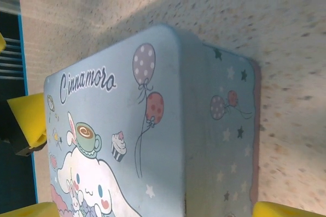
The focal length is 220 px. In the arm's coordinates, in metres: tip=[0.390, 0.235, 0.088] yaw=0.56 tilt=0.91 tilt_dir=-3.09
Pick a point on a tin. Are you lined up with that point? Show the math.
Tin: pixel (156, 153)
Going straight down, the gripper lands at: (154, 213)
Error right in the picture ≈ 0.003 m
Error up in the picture ≈ 0.027 m
Picture right, in the arm's axes = (cos(yaw), sin(yaw)) = (cos(0.56), sin(0.56)) = (0.847, 0.531)
Picture up, in the arm's axes = (-sin(yaw), cos(yaw)) = (-0.531, 0.847)
Move = error right * picture right + error up * picture up = 0.003 * (0.847, 0.531) + 0.027 * (-0.531, 0.847) = (-0.012, 0.024) m
Goal = tip + move = (0.390, 0.235) + (-0.012, 0.024) = (0.378, 0.259) m
Distance to move = sqrt((-0.012)^2 + 0.024^2) = 0.027 m
Lined up (within 0.02 m)? 0.027 >= 0.02, so no
